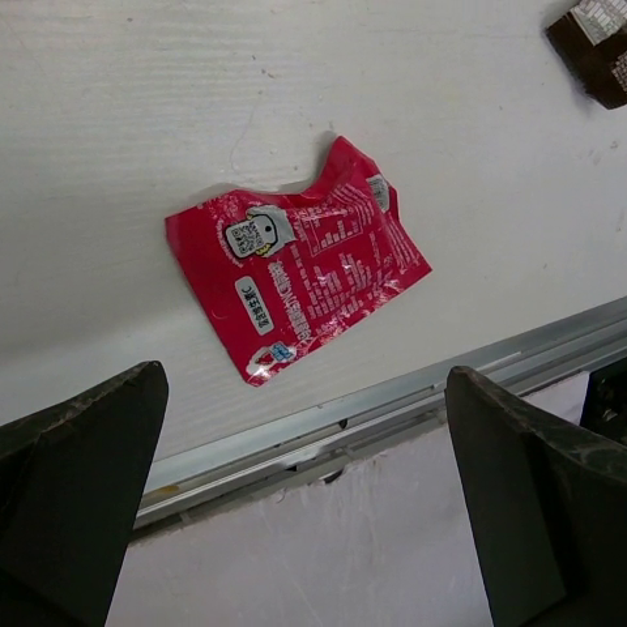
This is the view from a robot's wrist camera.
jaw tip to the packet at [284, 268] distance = 7.7 cm
